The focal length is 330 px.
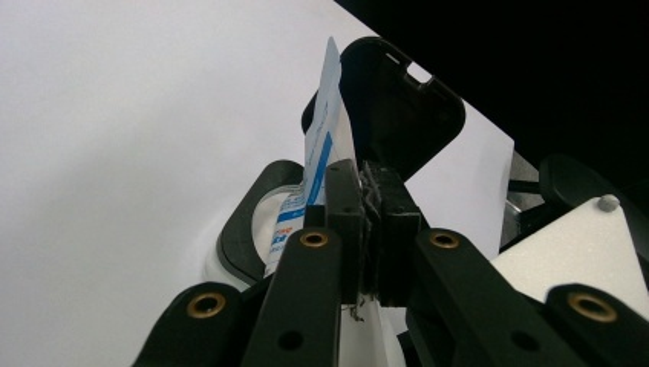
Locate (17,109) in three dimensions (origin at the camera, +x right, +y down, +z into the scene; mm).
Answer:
(-209, -51, 224)

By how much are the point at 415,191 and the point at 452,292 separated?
0.979ft

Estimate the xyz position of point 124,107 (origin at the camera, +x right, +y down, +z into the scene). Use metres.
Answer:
(-0.155, -0.059, 0.256)

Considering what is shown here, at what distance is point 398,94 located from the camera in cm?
16.9

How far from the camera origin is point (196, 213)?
245mm

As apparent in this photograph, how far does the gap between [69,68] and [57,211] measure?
0.383ft

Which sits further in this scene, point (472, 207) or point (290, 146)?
point (472, 207)

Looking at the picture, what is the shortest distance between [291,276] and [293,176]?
134 mm

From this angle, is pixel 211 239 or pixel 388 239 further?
pixel 211 239

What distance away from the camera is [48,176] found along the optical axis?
0.705ft

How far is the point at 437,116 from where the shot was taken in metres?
0.168

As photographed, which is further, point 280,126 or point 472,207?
point 472,207

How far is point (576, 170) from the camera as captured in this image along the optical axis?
42.0 centimetres

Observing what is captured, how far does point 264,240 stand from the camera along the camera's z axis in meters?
0.178

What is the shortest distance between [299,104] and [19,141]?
0.217 metres

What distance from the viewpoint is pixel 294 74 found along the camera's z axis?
349 millimetres

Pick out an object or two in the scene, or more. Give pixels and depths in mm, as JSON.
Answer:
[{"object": "lid", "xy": [401, 107], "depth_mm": 172}]

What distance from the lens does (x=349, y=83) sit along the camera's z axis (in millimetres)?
173
